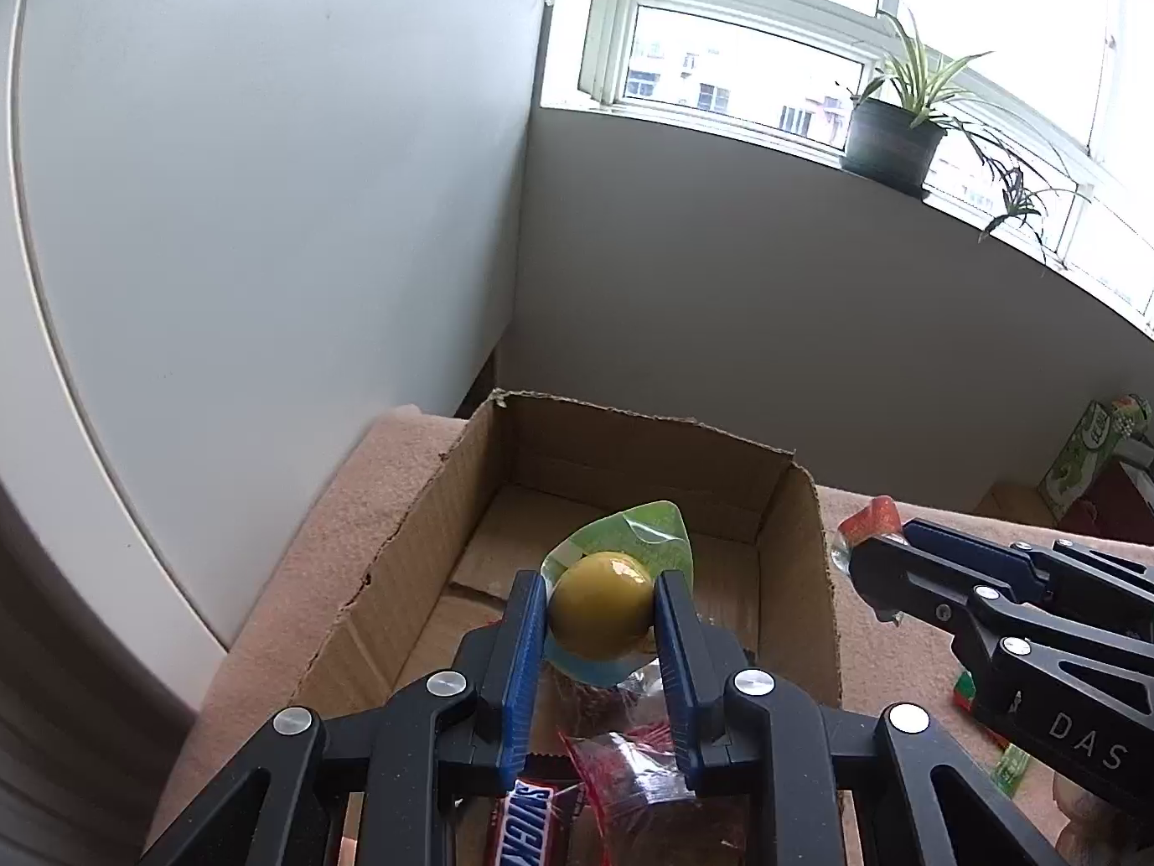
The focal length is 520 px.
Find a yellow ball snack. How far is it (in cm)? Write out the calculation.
Location: (602, 597)
Endpoints: (599, 660), (602, 552)
Span in the image = sqrt((602 - 599)^2 + (660 - 552)^2) = 108 px
Actual span ≈ 2.4 cm
Depth = focal length * actual span / span in the image = 520 * 2.4 / 108 = 11.6 cm
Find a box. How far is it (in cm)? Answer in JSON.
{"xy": [532, 468], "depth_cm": 28.1}
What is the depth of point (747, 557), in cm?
26.8
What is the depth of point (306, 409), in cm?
25.0
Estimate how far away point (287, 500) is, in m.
0.243
